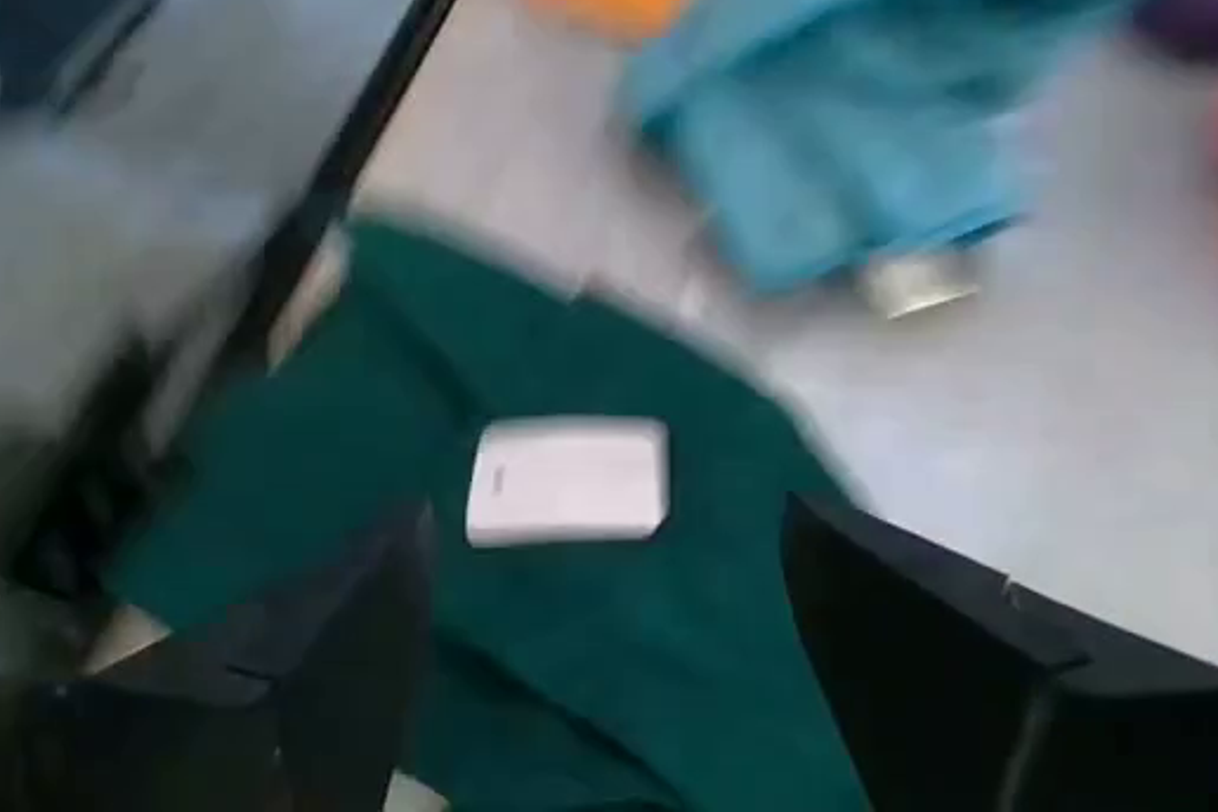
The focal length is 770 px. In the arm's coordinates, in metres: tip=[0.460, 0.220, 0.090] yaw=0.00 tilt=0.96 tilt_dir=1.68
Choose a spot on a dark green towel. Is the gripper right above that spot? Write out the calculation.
Dark green towel: at (626, 695)
Going straight down, the gripper lands at: (635, 647)
Error right in the picture: about -0.002 m
Error up in the picture: about -0.010 m
Picture right, in the arm's axes = (cos(yaw), sin(yaw)) = (cos(0.00), sin(0.00)) = (1.000, 0.000)
Picture up, in the arm's axes = (-sin(yaw), cos(yaw)) = (0.000, 1.000)
Move = error right * picture right + error up * picture up = -0.002 * (1.000, 0.000) + (-0.010) * (0.000, 1.000) = (-0.002, -0.010) m
New position = tip + move = (0.460, 0.220) + (-0.002, -0.010) = (0.458, 0.210) m
Distance to move = sqrt((-0.002)^2 + (-0.010)^2) = 0.010 m
Lined up (within 0.02 m)? 0.010 < 0.02, so yes
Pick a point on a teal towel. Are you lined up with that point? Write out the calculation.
Teal towel: at (820, 90)
Going straight down, the gripper lands at: (635, 647)
Error right in the picture: about 0.066 m
Error up in the picture: about 0.155 m
Picture right, in the arm's axes = (cos(yaw), sin(yaw)) = (cos(0.00), sin(0.00)) = (1.000, 0.000)
Picture up, in the arm's axes = (-sin(yaw), cos(yaw)) = (0.000, 1.000)
Move = error right * picture right + error up * picture up = 0.066 * (1.000, 0.000) + 0.155 * (0.000, 1.000) = (0.066, 0.155) m
New position = tip + move = (0.460, 0.220) + (0.066, 0.155) = (0.526, 0.375) m
Distance to move = sqrt(0.066^2 + 0.155^2) = 0.168 m
Lined up (within 0.02 m)? 0.168 >= 0.02, so no
